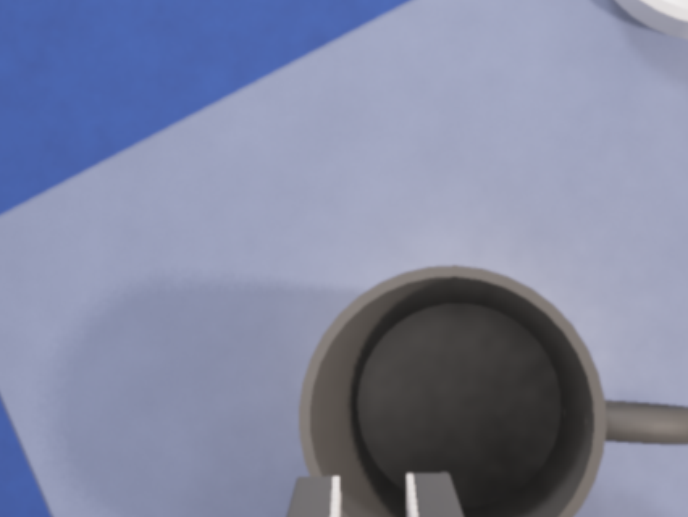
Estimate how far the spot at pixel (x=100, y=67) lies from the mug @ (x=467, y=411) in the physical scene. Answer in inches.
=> 46.0
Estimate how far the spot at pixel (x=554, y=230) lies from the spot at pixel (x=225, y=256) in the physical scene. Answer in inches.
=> 4.9
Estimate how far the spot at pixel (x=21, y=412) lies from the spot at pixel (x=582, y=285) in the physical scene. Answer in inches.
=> 8.6
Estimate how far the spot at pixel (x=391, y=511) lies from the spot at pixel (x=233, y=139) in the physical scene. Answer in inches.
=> 6.2
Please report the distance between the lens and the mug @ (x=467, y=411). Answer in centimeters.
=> 34.6
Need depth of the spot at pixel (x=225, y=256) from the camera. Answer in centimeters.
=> 37.0
